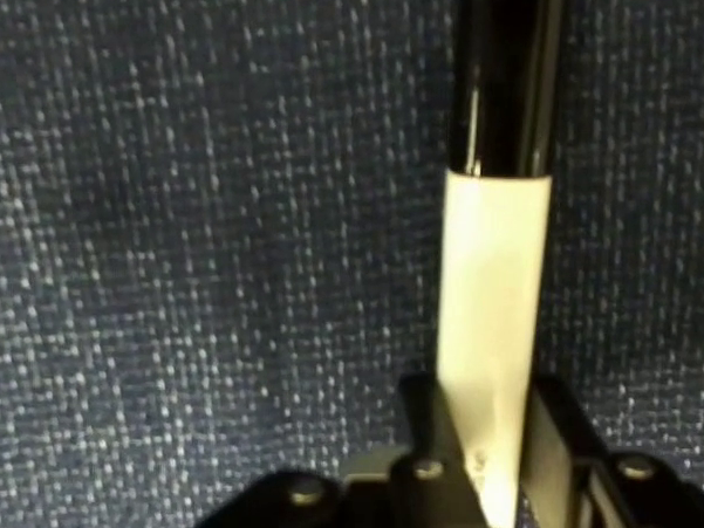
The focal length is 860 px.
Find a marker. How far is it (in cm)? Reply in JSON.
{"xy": [511, 15], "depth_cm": 13.4}
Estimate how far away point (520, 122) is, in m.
0.14
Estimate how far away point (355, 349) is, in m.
0.16
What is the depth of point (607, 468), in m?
0.13
